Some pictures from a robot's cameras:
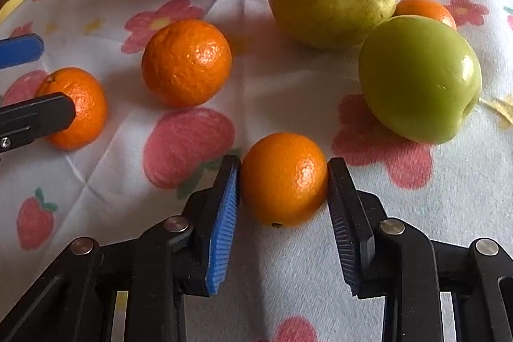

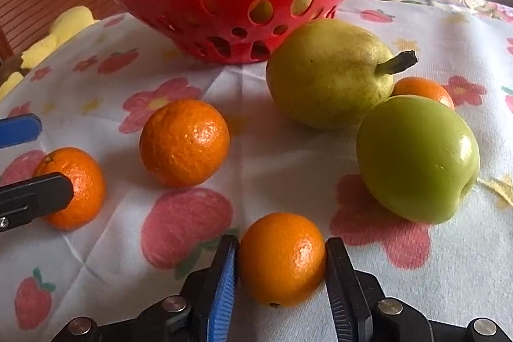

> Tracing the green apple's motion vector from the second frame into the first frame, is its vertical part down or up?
up
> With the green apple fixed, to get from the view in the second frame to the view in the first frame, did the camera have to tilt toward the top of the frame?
no
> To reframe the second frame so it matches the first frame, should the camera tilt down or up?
down
